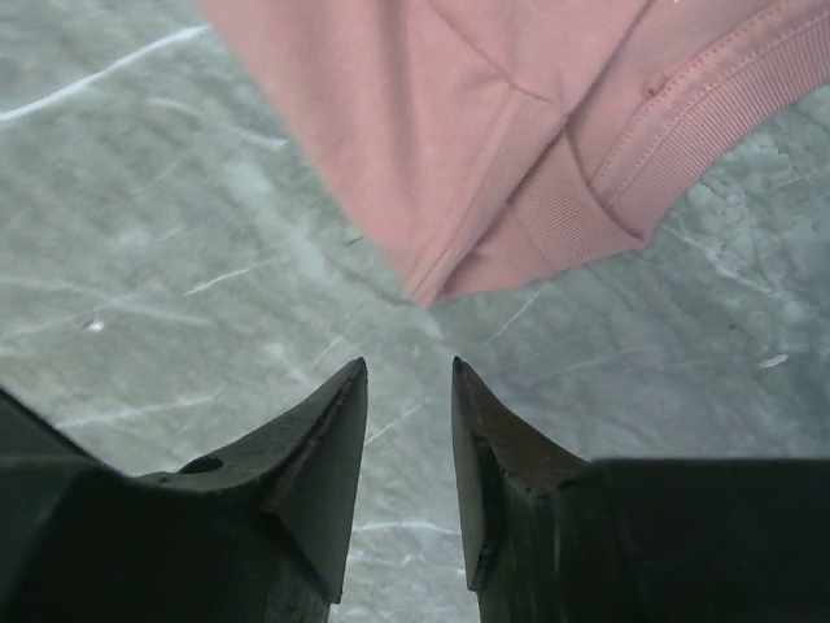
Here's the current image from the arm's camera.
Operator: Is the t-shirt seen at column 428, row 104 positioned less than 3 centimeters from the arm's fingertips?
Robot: No.
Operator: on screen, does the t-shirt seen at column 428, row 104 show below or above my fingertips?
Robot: Above.
